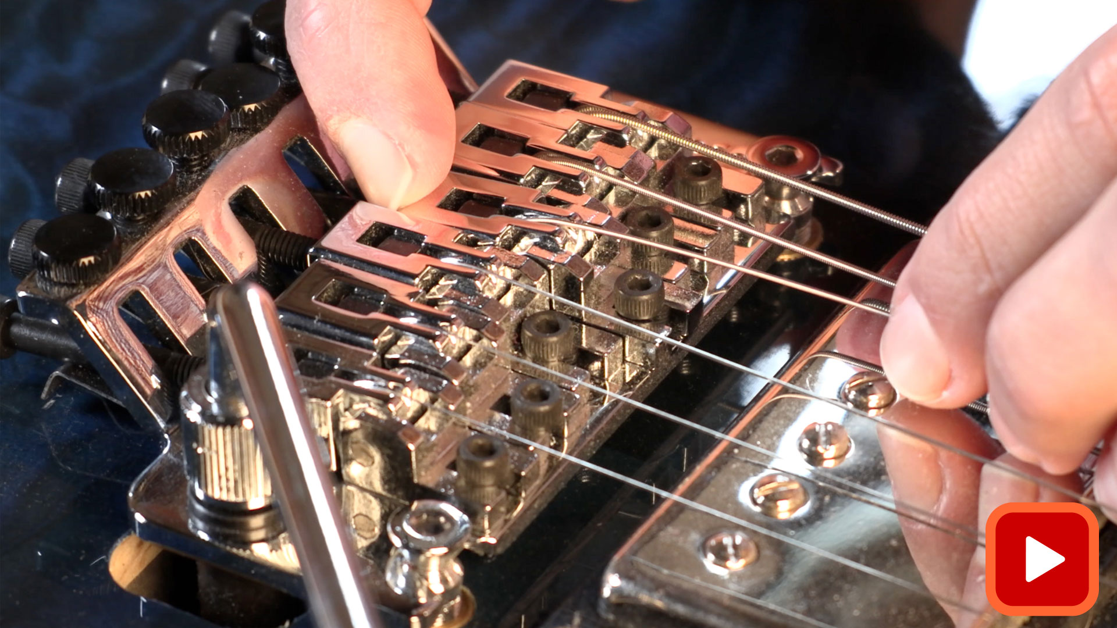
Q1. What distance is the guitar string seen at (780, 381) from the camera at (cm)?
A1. 22.9

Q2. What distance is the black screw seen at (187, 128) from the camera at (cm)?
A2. 24.4

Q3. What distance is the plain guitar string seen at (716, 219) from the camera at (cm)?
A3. 24.5

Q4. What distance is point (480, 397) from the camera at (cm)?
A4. 22.3

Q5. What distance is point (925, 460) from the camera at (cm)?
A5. 21.9

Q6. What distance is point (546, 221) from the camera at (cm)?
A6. 24.0

